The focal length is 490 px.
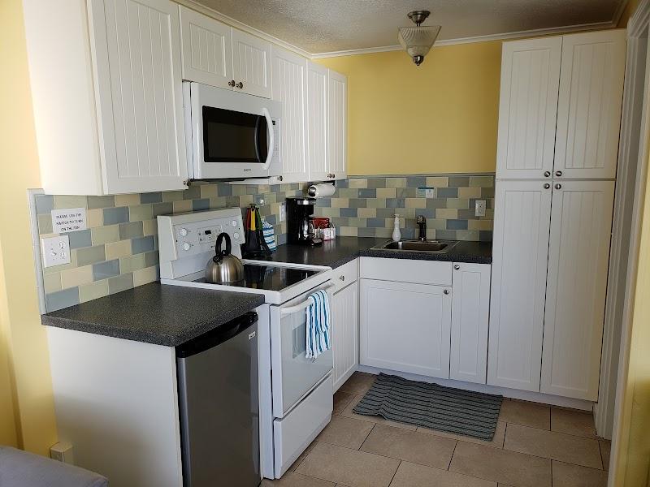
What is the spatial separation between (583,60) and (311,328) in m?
2.07

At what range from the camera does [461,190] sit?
139 inches

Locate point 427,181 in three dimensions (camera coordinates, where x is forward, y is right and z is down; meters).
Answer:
(3.63, 0.76, -0.46)

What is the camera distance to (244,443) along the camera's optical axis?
2.13m

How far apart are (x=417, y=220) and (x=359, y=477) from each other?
1.90 m

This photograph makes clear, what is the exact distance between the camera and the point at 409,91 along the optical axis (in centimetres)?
361

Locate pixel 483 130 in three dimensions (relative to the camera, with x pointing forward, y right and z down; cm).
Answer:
(344, 111, -79)

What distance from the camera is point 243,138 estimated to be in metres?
2.51

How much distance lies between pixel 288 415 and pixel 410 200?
76.4 inches

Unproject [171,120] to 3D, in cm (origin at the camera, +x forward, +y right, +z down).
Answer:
(213, -67, -53)

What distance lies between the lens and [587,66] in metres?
2.69

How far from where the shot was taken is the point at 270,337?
226 centimetres

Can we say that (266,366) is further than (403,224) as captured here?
No

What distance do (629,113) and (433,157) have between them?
134cm

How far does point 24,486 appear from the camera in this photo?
1.28m

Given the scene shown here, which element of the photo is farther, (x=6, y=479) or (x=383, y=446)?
(x=383, y=446)

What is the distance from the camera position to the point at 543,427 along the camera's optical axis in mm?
2832

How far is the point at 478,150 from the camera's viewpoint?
11.4 feet

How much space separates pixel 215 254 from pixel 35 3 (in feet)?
4.35

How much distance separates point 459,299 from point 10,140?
98.5 inches

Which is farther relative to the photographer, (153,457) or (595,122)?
(595,122)

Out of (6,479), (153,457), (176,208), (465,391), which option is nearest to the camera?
(6,479)

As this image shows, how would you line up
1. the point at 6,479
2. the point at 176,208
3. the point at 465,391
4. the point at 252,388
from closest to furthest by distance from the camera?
the point at 6,479 → the point at 252,388 → the point at 176,208 → the point at 465,391
